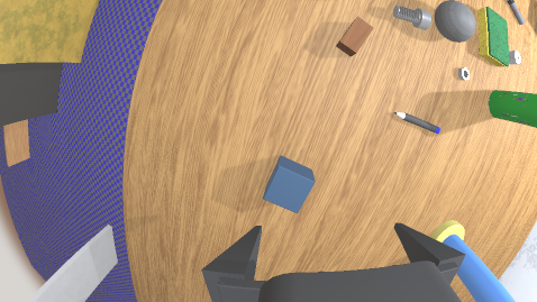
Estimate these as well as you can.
- In the tool frame, what's the up-or-down component of the offset to the bolt from the tool axis (mm)?
- About 224 mm up.
- The ball is to the right of the end effector, true? (Y/N)
- Y
- Tell me the horizontal and vertical moves to align the end effector with the nut. I need it in mm.
- 256 mm to the right and 162 mm up, then it's aligned.
- How far should the hand move laterally to line up with the can (mm)?
- Best guess: 326 mm to the right.
- Relative to where the hand is now, is the cube at x=289, y=184 left or right?
- Left, judging by the image.
- From the fingertips, how far forward (along the gripper axis) is the spot at x=436, y=66 (mm)?
- 155 mm in the pointing direction.
- What's the sideways correction so the jaws line up with the bolt (mm)?
- My estimate is 142 mm to the right.
